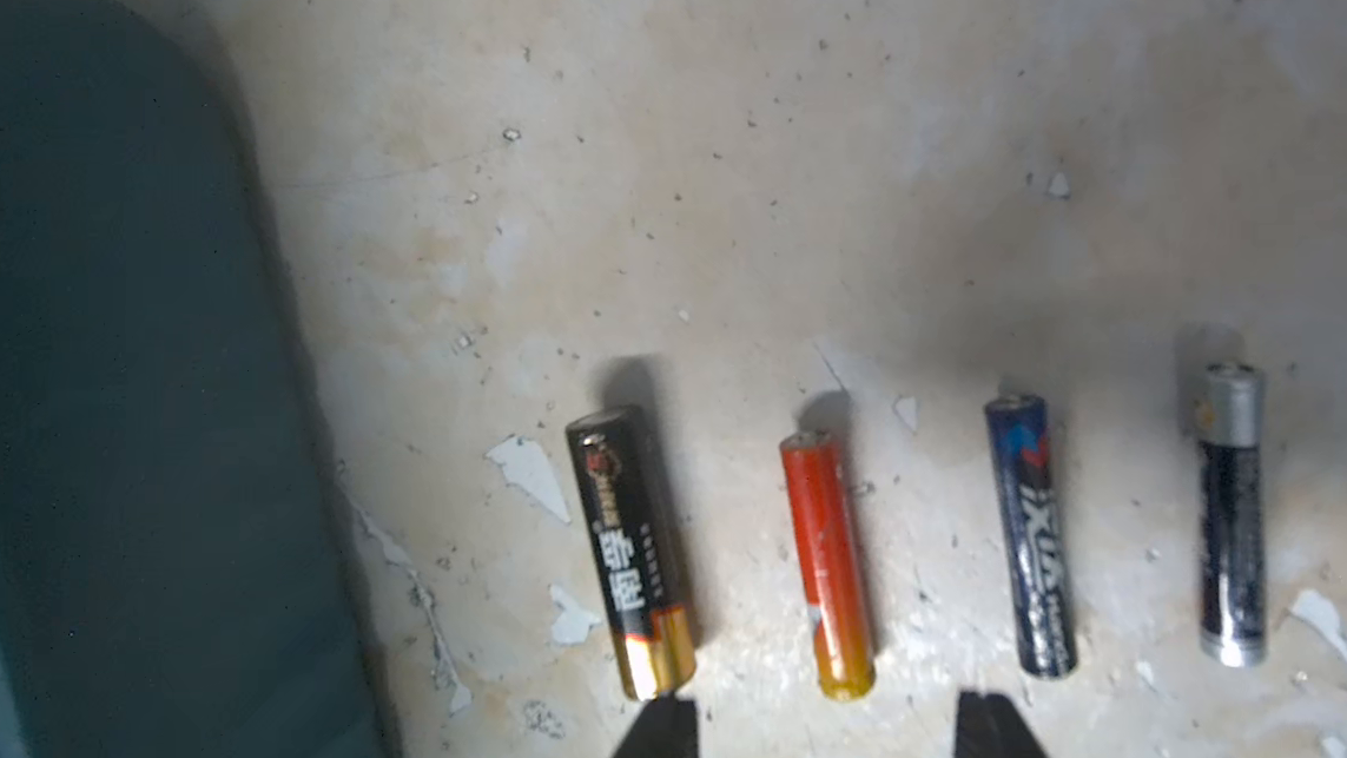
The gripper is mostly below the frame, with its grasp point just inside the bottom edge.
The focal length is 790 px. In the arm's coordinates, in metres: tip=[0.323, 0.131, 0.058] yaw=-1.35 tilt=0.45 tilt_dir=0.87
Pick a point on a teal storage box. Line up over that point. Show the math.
Teal storage box: at (17, 755)
Going straight down, the gripper lands at: (895, 567)
Gap right in the picture: about -0.108 m
Gap up in the picture: about -0.010 m
Picture right, in the arm's axes = (cos(yaw), sin(yaw)) = (cos(-1.35), sin(-1.35)) = (0.219, -0.976)
Picture up, in the arm's axes = (-sin(yaw), cos(yaw)) = (0.976, 0.219)
Move = gap right * picture right + gap up * picture up = -0.108 * (0.219, -0.976) + (-0.010) * (0.976, 0.219) = (-0.033, 0.103) m
Goal = tip + move = (0.323, 0.131) + (-0.033, 0.103) = (0.290, 0.234) m
Distance to move = sqrt((-0.033)^2 + 0.103^2) = 0.108 m
Lined up already (within 0.02 m)? 0.108 >= 0.02, so no
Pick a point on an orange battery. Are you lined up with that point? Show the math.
Orange battery: at (810, 449)
Going straight down, the gripper lands at: (895, 567)
Gap right in the picture: about -0.014 m
Gap up in the picture: about 0.022 m
Picture right, in the arm's axes = (cos(yaw), sin(yaw)) = (cos(-1.35), sin(-1.35)) = (0.219, -0.976)
Picture up, in the arm's axes = (-sin(yaw), cos(yaw)) = (0.976, 0.219)
Move = gap right * picture right + gap up * picture up = -0.014 * (0.219, -0.976) + 0.022 * (0.976, 0.219) = (0.018, 0.018) m
Goal = tip + move = (0.323, 0.131) + (0.018, 0.018) = (0.341, 0.149) m
Distance to move = sqrt(0.018^2 + 0.018^2) = 0.025 m
Lined up (within 0.02 m)? 0.025 >= 0.02, so no
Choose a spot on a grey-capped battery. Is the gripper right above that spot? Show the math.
Grey-capped battery: at (1227, 420)
Going straight down, the gripper lands at: (895, 567)
Gap right in the picture: about 0.049 m
Gap up in the picture: about 0.031 m
Picture right, in the arm's axes = (cos(yaw), sin(yaw)) = (cos(-1.35), sin(-1.35)) = (0.219, -0.976)
Picture up, in the arm's axes = (-sin(yaw), cos(yaw)) = (0.976, 0.219)
Move = gap right * picture right + gap up * picture up = 0.049 * (0.219, -0.976) + 0.031 * (0.976, 0.219) = (0.041, -0.041) m
Goal = tip + move = (0.323, 0.131) + (0.041, -0.041) = (0.364, 0.090) m
Distance to move = sqrt(0.041^2 + (-0.041)^2) = 0.058 m
Lined up (within 0.02 m)? 0.058 >= 0.02, so no
